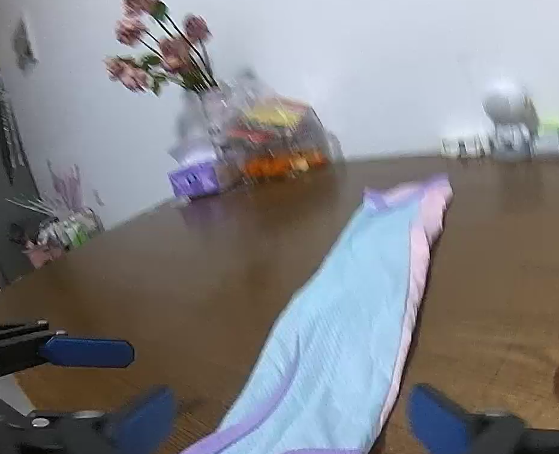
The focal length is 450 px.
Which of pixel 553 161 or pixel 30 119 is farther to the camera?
pixel 30 119

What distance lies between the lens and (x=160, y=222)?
3.022 ft

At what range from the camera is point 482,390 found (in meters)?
0.229

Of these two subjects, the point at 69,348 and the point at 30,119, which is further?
the point at 30,119

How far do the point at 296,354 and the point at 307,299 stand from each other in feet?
0.252

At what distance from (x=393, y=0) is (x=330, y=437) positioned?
2.674 ft

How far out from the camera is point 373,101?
35.86 inches

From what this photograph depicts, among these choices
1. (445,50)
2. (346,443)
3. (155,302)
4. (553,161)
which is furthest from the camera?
(445,50)

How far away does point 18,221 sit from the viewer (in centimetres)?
259.5

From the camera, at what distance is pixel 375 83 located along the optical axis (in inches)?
34.95

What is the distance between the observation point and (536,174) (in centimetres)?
56.5

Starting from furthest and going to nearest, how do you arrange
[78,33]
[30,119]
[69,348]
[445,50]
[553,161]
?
[30,119]
[78,33]
[445,50]
[553,161]
[69,348]

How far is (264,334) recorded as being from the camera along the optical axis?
14.49 inches

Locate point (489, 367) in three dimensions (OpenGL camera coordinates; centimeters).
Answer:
(13.1, -8.5, -24.5)

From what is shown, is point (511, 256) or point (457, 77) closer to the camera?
point (511, 256)

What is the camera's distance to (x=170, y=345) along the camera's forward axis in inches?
15.78

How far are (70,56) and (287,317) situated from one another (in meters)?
1.896

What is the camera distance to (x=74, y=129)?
1.998 m

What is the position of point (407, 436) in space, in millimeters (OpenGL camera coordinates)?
(70, -113, -216)

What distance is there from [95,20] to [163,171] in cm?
69.0

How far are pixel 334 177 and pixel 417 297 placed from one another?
0.539 m

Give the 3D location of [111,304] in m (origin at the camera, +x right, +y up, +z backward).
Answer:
(-0.223, -0.098, -0.555)

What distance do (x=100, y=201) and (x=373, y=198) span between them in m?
1.803
